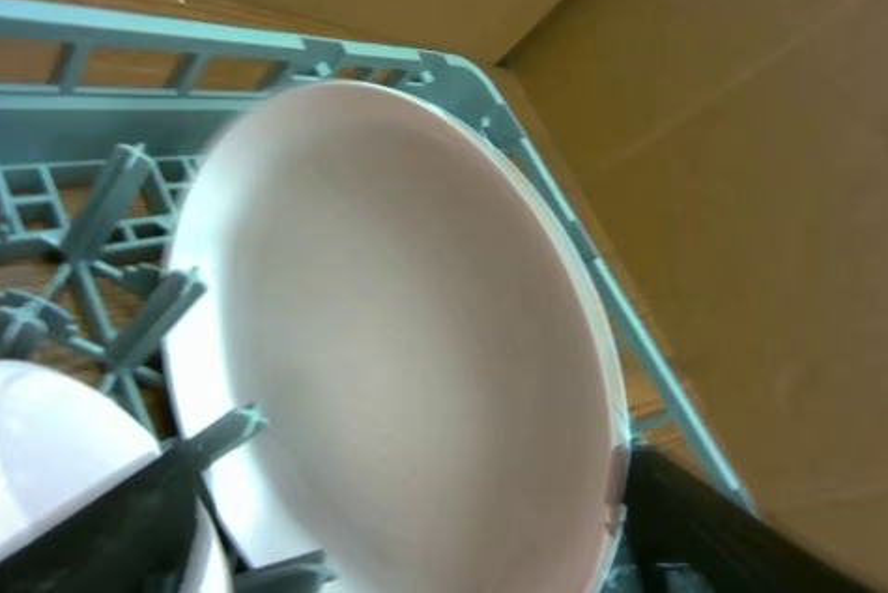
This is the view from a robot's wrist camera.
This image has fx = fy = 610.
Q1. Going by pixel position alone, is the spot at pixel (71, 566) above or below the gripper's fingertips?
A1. Below.

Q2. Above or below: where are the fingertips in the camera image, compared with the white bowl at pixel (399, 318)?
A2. Below.

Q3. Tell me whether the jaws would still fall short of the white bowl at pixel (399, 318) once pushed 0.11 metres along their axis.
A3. Yes.

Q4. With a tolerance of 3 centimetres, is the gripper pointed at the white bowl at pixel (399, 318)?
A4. No.

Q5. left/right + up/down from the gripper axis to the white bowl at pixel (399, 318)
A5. Left 0.006 metres, then down 0.053 metres.

